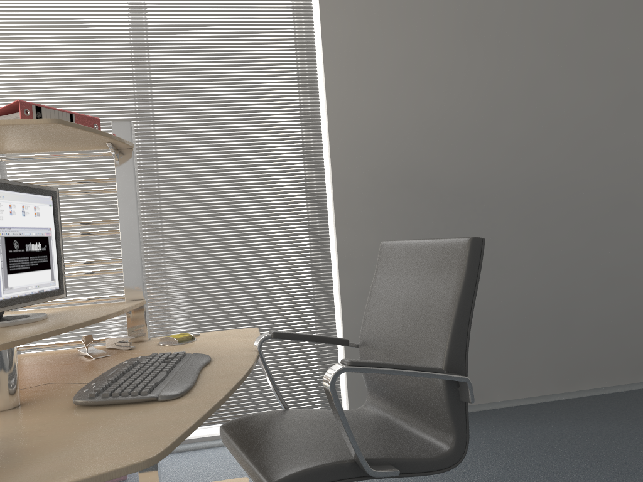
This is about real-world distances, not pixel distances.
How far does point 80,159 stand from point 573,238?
9.38ft

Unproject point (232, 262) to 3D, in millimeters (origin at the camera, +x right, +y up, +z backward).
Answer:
(-491, -120, -3078)

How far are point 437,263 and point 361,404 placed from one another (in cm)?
177

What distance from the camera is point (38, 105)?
5.58 feet

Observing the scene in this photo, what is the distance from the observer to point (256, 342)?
176 centimetres

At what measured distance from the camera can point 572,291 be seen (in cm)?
337

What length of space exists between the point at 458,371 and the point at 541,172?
7.36 ft

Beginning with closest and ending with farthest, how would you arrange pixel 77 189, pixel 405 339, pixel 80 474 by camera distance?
pixel 80 474 → pixel 405 339 → pixel 77 189

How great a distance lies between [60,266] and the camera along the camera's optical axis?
185 cm

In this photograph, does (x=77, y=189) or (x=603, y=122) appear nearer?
(x=77, y=189)

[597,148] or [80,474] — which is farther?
[597,148]

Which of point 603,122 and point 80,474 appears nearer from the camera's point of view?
point 80,474

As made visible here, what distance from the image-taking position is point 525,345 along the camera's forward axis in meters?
3.31

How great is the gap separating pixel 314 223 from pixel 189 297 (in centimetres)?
80

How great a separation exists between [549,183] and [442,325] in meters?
2.21

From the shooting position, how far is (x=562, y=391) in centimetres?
335

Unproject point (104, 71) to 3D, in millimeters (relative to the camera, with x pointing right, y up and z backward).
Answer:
(-1153, 902, -2959)

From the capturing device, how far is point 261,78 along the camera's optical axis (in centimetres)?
311

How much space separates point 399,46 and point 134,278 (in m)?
2.02

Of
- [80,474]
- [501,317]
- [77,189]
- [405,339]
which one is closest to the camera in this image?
[80,474]

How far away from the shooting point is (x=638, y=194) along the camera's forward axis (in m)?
3.45

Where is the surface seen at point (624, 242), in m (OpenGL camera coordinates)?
(1.87, -0.01, -3.43)

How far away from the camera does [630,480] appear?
225 centimetres
